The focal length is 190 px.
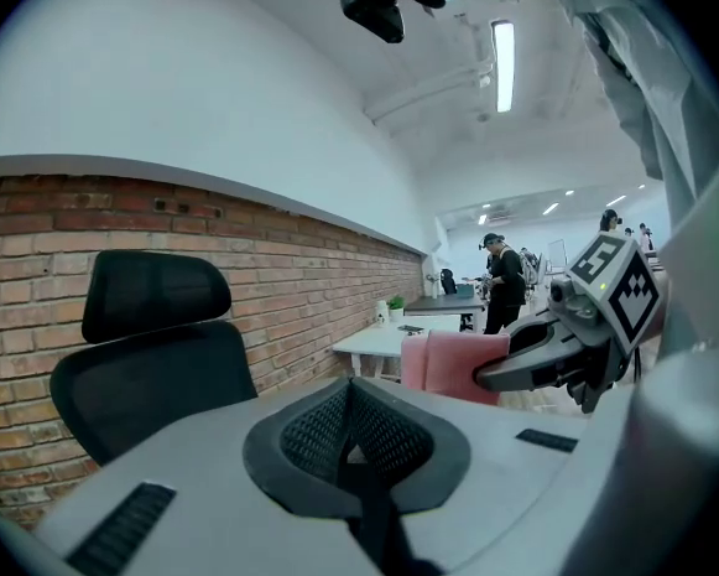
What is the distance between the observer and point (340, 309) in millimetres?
1190

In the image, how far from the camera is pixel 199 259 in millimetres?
412

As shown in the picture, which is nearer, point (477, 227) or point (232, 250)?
point (232, 250)

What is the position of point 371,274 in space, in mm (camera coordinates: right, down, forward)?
(113, -124, 1685)

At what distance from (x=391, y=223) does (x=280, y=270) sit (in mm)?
1350

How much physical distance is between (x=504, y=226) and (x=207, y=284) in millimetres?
6110

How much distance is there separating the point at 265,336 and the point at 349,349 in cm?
46.7

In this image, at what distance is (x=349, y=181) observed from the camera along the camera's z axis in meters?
1.215

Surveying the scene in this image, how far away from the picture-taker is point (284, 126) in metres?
0.701

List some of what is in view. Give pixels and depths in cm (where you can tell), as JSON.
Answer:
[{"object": "chair", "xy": [151, 370]}, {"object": "cloth", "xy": [443, 364], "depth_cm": 17.4}]

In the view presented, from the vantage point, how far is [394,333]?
1.173m

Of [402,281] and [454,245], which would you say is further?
[454,245]

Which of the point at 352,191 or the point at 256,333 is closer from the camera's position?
the point at 256,333

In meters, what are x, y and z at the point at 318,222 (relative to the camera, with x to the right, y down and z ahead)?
(-0.254, -0.415, 1.113)

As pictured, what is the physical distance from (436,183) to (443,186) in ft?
0.493

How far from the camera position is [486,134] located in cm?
240.8

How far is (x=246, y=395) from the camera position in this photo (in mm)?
487

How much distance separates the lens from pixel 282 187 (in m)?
0.686
